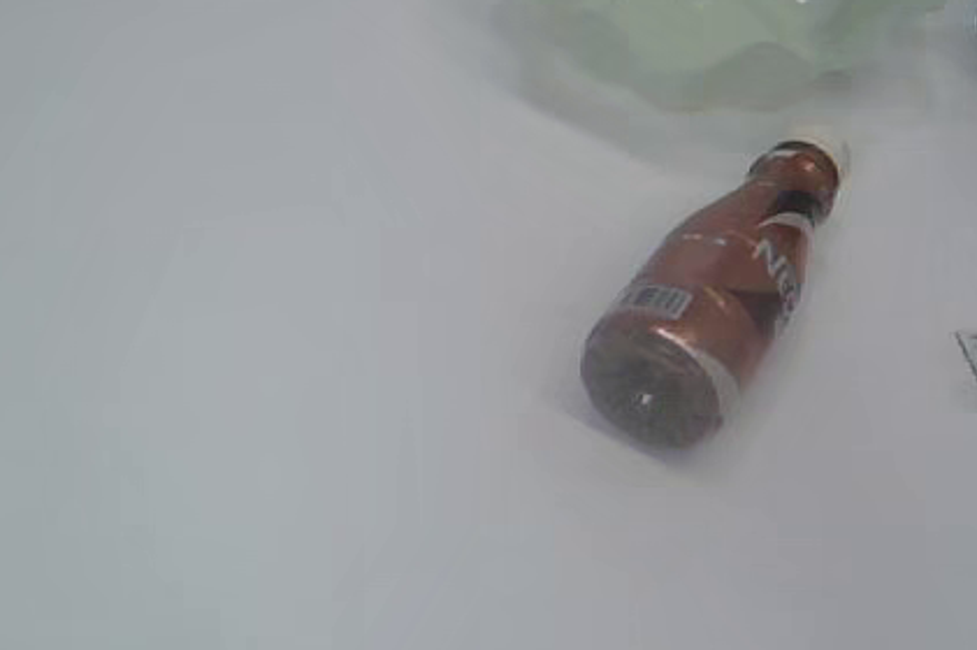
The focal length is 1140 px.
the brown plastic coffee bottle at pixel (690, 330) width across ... 0.052 metres
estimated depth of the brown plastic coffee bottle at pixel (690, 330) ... 0.385 metres
